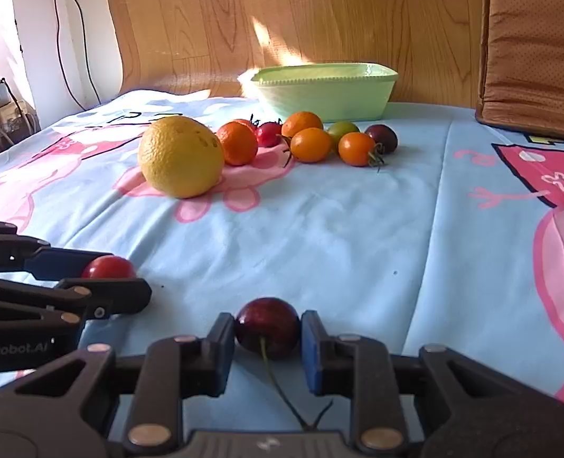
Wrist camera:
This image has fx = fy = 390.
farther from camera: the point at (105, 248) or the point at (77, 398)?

The point at (105, 248)

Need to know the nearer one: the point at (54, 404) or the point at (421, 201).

The point at (54, 404)

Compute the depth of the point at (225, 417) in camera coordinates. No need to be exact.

About 5 in

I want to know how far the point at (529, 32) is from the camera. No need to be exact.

About 16 in

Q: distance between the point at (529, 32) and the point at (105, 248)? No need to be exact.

About 22 in

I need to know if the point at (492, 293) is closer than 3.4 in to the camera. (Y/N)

N

